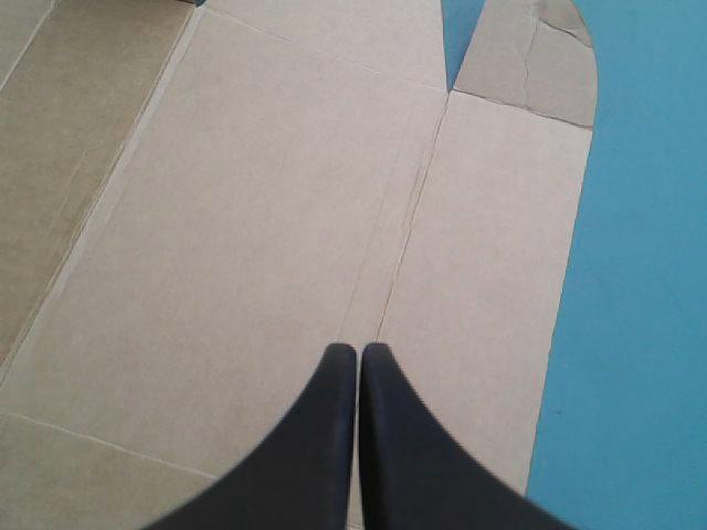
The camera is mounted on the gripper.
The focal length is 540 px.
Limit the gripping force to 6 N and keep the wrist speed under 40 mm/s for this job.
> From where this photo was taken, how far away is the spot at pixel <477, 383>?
The distance between the lens and the spot at pixel <477, 383> is 310 mm.
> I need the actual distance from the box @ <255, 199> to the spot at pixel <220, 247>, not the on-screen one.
The 3D distance between the box @ <255, 199> and the spot at pixel <220, 247> comes to 37 mm.
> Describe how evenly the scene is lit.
The scene is lit fairly evenly, with the left side somewhat darker.
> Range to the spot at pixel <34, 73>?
In camera coordinates, the spot at pixel <34, 73> has a depth of 354 mm.
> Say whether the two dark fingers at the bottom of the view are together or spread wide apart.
The two fingers are close together, with only a thin gap between them.
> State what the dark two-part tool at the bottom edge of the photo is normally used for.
It is normally used for gripping and holding objects.
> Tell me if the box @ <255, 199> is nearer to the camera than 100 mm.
no
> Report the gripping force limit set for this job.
The gripping force limit is 6 N.
